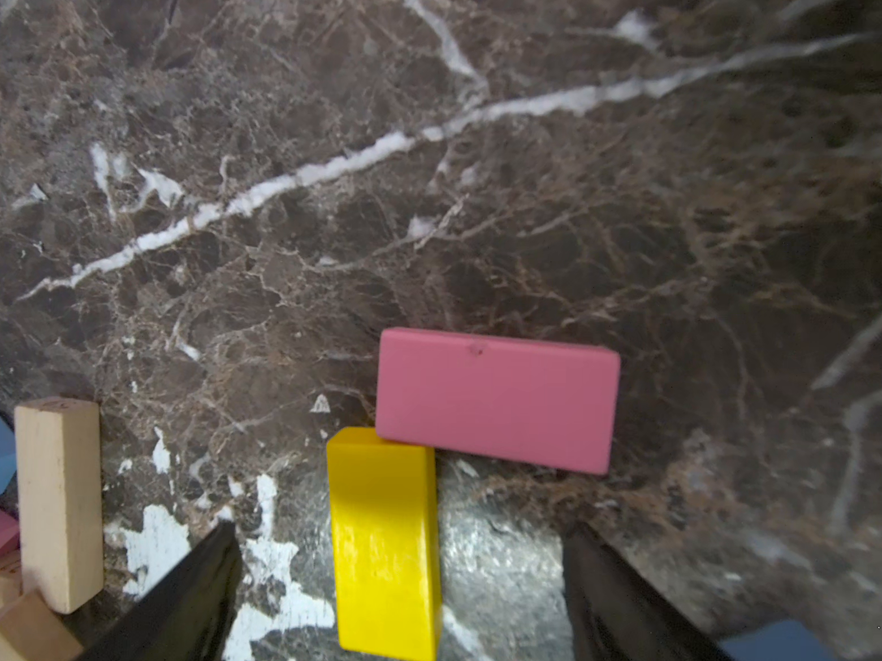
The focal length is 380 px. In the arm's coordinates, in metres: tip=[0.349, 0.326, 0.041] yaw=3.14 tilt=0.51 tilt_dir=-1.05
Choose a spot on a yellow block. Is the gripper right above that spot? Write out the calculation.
Yellow block: at (386, 547)
Going straight down, the gripper lands at: (412, 520)
Gap right in the image: about -0.007 m
Gap up in the image: about -0.008 m
Image right, in the arm's axes = (cos(yaw), sin(yaw)) = (cos(3.14), sin(3.14)) = (-1.000, 0.002)
Image up, in the arm's axes = (-sin(yaw), cos(yaw)) = (-0.002, -1.000)
Move = gap right * image right + gap up * image up = -0.007 * (-1.000, 0.002) + (-0.008) * (-0.002, -1.000) = (0.007, 0.008) m
New position = tip + move = (0.349, 0.326) + (0.007, 0.008) = (0.356, 0.334) m
Length of the move = sqrt(0.007^2 + 0.008^2) = 0.011 m
Lined up (within 0.02 m)? 0.011 < 0.02, so yes
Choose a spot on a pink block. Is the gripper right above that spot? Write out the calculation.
Pink block: at (497, 400)
Going straight down, the gripper lands at: (412, 520)
Gap right in the image: about 0.023 m
Gap up in the image: about 0.034 m
Image right, in the arm's axes = (cos(yaw), sin(yaw)) = (cos(3.14), sin(3.14)) = (-1.000, 0.002)
Image up, in the arm's axes = (-sin(yaw), cos(yaw)) = (-0.002, -1.000)
Move = gap right * image right + gap up * image up = 0.023 * (-1.000, 0.002) + 0.034 * (-0.002, -1.000) = (-0.023, -0.034) m
New position = tip + move = (0.349, 0.326) + (-0.023, -0.034) = (0.326, 0.292) m
Length of the move = sqrt((-0.023)^2 + (-0.034)^2) = 0.041 m
Lined up (within 0.02 m)? 0.041 >= 0.02, so no
